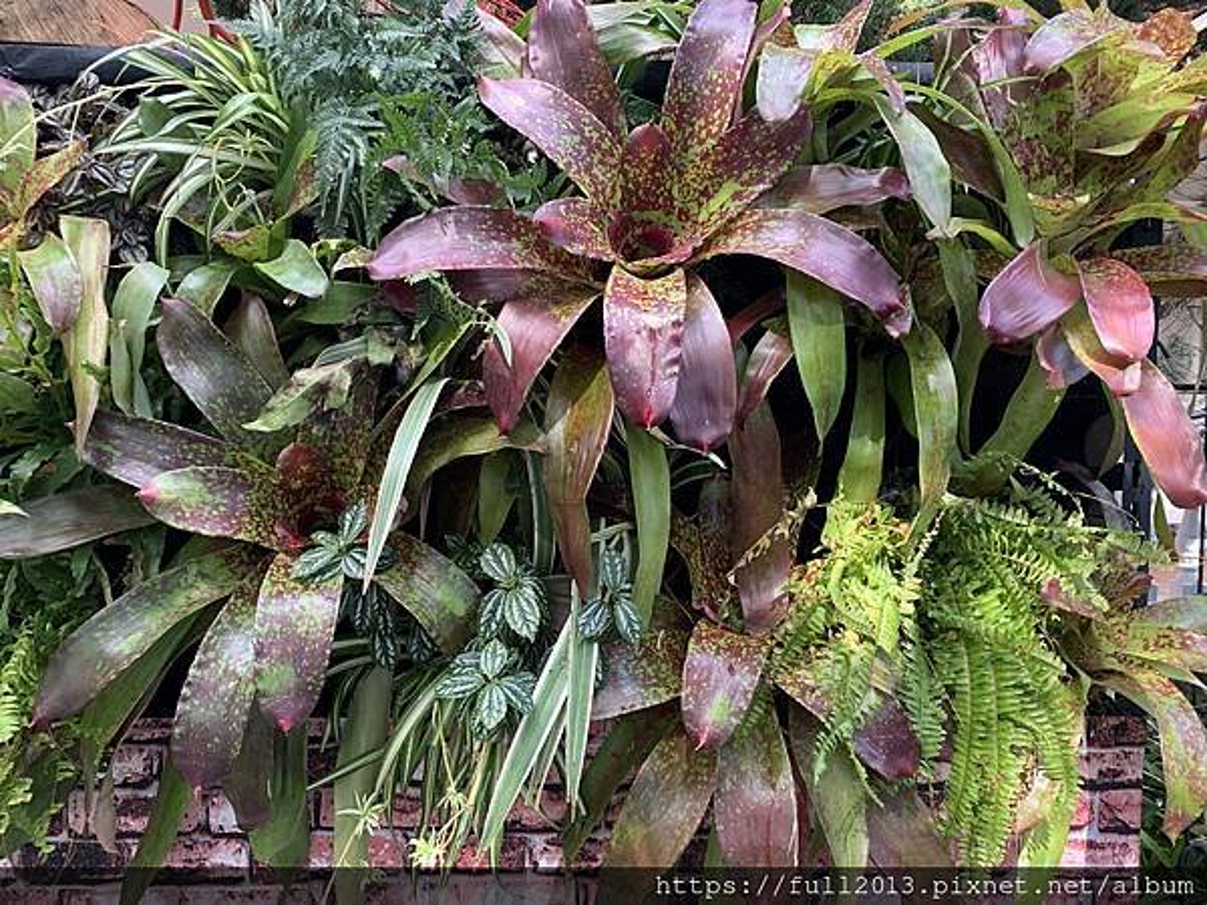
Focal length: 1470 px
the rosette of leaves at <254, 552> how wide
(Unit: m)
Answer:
~0.48 meters
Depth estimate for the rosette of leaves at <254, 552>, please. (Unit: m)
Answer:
~1.54 meters
